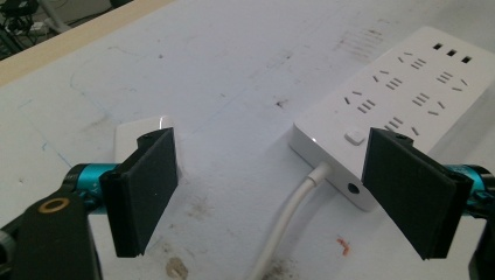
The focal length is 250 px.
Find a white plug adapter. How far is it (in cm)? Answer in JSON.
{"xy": [413, 91], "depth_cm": 21.8}
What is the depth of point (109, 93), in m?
0.260
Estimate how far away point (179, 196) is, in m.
0.191
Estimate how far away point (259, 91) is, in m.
0.261
